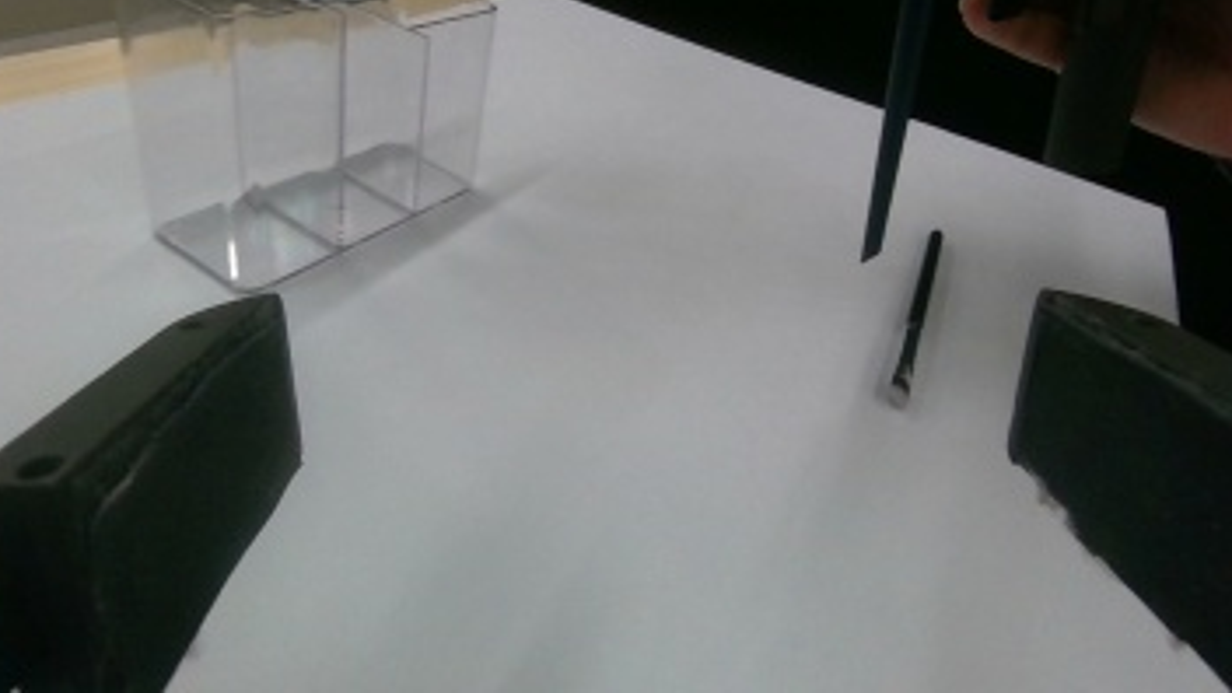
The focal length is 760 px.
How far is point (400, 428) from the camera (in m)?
0.233
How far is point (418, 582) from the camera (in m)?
0.193
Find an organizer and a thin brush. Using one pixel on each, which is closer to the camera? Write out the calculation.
Organizer: pixel (309, 117), depth ~ 25.3 cm
Thin brush: pixel (911, 316), depth ~ 32.9 cm
Depths: 25.3 < 32.9
Closer to the camera: organizer
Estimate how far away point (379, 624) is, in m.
0.182
